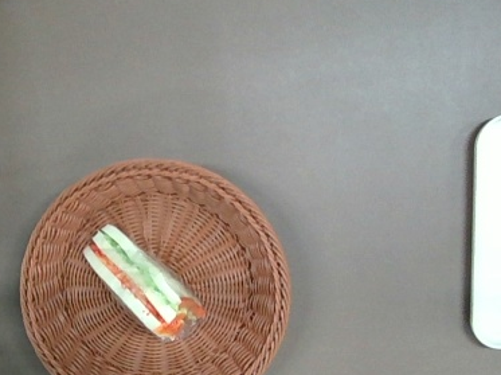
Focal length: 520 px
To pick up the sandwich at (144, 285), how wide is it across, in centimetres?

5.3 centimetres.

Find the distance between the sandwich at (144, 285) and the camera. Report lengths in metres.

0.533 metres.

